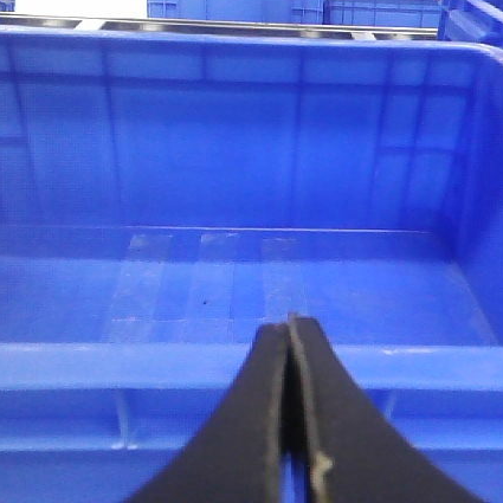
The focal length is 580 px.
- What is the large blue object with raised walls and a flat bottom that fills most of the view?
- It is a blue plastic bin.
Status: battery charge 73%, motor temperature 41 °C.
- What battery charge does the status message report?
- The reported battery charge is 73%.
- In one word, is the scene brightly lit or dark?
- Bright
- Alignment to the blue box seen at 200,365, two components please: lateral and vertical. [centimeters]
- 2.2 cm to the left, 1.6 cm down.
- How far to go forward till I'm level with the blue box seen at 200,365 (centimeters)?
- 2.3 cm.
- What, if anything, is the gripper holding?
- Nothing
